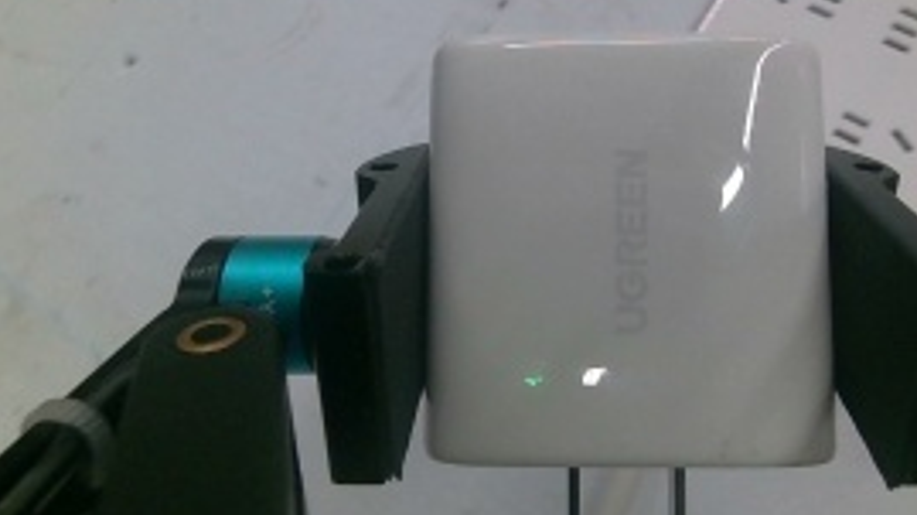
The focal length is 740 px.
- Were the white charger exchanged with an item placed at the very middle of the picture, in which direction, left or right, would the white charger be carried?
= left
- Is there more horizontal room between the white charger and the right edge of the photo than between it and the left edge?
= no
